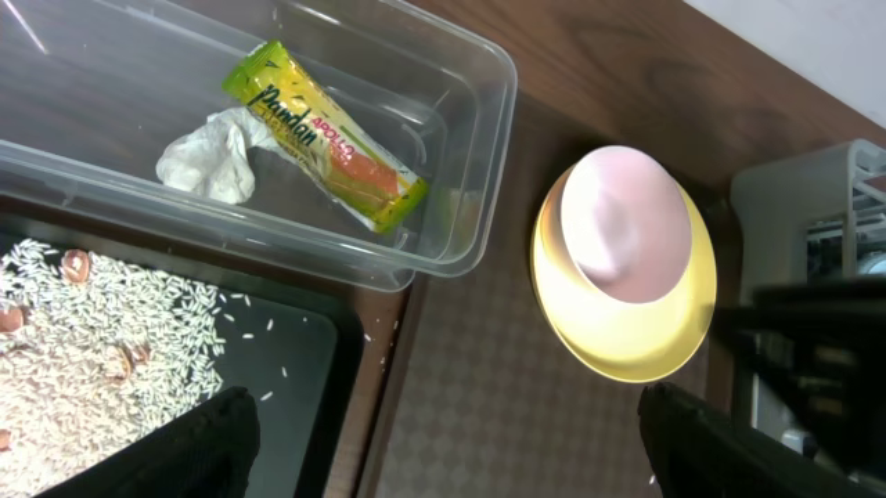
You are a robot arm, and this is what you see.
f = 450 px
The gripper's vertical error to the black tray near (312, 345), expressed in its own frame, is 10.9 centimetres down.
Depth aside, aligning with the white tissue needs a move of 13.4 centimetres left and 0.6 centimetres up.
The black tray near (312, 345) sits 28.7 centimetres from the camera.
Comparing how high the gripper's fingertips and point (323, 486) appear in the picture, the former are higher.
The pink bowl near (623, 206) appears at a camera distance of 38.0 centimetres.
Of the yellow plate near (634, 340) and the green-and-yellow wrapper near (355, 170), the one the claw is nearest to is the green-and-yellow wrapper.
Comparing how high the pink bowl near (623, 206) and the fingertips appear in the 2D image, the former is higher.
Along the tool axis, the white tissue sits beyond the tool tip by 16.9 centimetres.
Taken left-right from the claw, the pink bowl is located 14.9 centimetres right.
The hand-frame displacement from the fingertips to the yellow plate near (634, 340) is 15.6 centimetres right, 16.0 centimetres down and 23.1 centimetres forward.
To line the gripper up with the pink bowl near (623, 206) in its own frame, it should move 14.9 centimetres right and 6.2 centimetres down.
